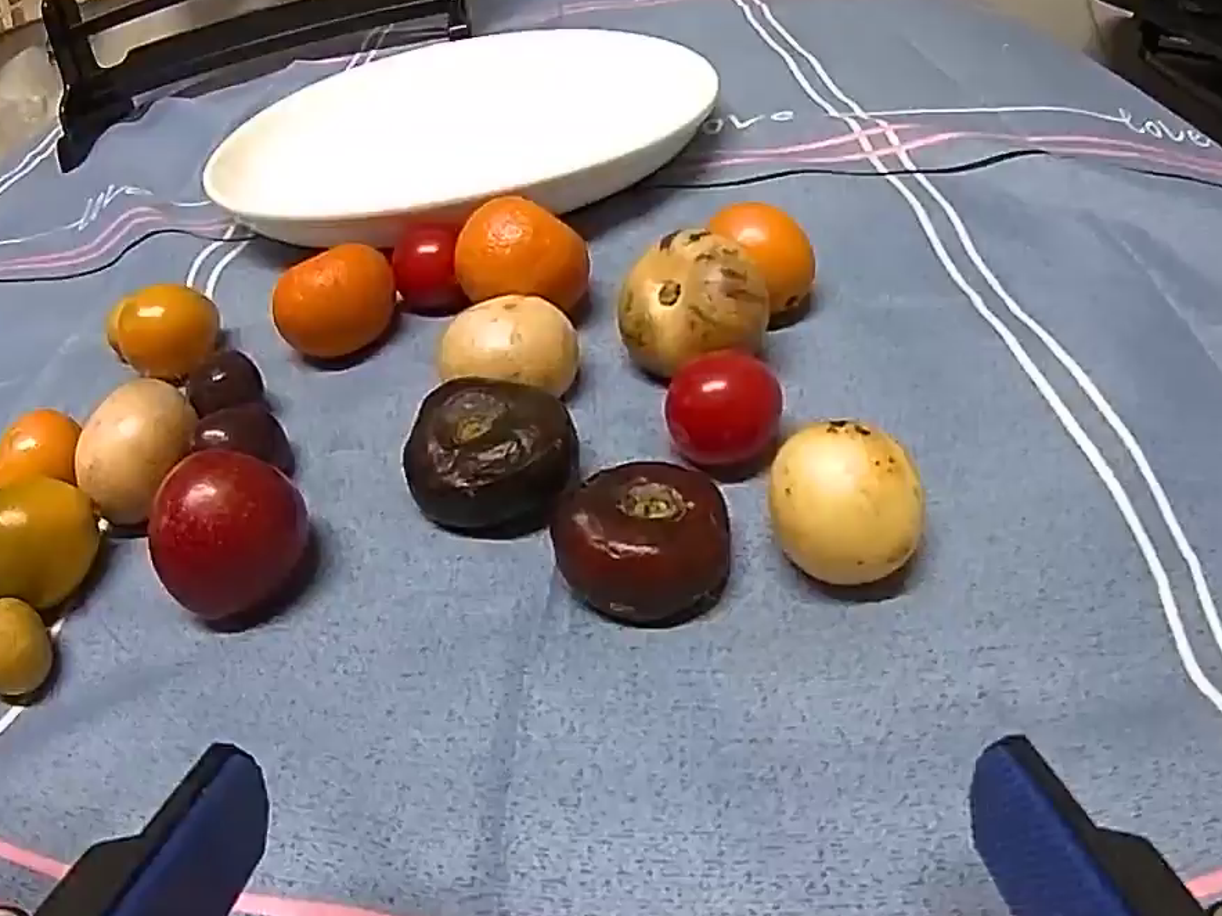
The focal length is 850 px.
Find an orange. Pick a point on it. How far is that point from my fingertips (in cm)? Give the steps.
Where the fingertips would meet: at (628, 741), depth ≈ 12.9 cm
Orange: at (512, 249), depth ≈ 25.9 cm
Forward = object depth - fingertip depth = 25.9 - 12.9 = 13.0 cm
Right of the fingertips ≈ -3.5 cm
Down from the fingertips ≈ -11.8 cm
Total distance = sqrt(forward^2 + right^2 + down^2) = sqrt(13.0^2 + (-3.5)^2 + (-11.8)^2) = 17.9 cm
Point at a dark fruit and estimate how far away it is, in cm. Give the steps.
Pixel: (644, 536)
Opposite edges: (554, 543), (730, 543)
Size in the image = 730 - 554 = 176 px
True size ≈ 3.9 cm
Distance from the camera = focal length * true size / size in the image = 850 * 3.9 / 176 = 18.8 cm
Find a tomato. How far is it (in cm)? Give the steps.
Pixel: (720, 406)
Opposite edges: (664, 408), (781, 408)
Size in the image = 781 - 664 = 117 px
True size ≈ 3.0 cm
Distance from the camera = focal length * true size / size in the image = 850 * 3.0 / 117 = 21.8 cm
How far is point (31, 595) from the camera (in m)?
0.200
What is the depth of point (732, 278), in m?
0.233
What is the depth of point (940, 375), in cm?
24.6
